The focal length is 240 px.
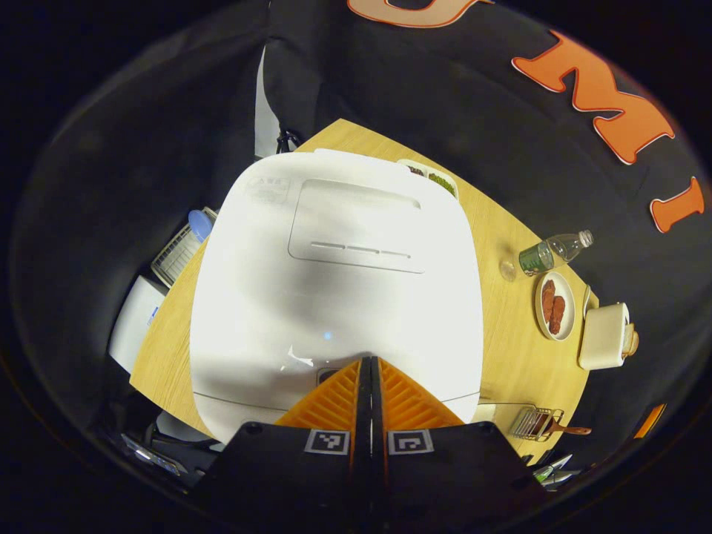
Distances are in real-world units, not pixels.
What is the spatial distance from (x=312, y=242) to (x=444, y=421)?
14.9 centimetres

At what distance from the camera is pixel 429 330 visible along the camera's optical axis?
0.164m

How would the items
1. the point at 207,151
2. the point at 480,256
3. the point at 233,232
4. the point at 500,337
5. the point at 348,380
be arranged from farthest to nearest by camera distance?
1. the point at 207,151
2. the point at 480,256
3. the point at 500,337
4. the point at 233,232
5. the point at 348,380

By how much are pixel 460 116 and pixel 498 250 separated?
0.373m

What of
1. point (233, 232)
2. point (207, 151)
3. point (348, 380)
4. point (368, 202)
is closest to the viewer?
point (348, 380)

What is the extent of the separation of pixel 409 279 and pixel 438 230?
0.063m

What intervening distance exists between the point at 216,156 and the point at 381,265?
0.960 meters

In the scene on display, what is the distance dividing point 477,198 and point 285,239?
1.806 feet

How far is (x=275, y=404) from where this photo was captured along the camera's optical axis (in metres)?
0.120

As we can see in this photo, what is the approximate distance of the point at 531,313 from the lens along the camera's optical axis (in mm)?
432

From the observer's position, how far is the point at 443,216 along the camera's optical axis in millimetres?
206

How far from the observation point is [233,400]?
11.7 cm

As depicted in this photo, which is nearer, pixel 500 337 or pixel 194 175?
pixel 500 337

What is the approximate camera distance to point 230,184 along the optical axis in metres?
1.042

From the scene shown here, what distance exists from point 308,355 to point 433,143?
62.4 cm

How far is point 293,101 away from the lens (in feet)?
2.044

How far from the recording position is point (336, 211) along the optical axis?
18.1 cm

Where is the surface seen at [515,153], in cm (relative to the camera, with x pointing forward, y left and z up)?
(40.6, -37.0, 30.7)

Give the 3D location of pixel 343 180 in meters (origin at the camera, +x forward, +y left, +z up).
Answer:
(0.188, 0.011, 0.083)

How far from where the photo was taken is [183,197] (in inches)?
28.59

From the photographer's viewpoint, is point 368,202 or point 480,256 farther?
point 480,256

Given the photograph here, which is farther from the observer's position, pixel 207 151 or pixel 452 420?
pixel 207 151

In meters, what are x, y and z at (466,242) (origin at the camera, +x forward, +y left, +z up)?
(0.203, -0.103, 0.026)
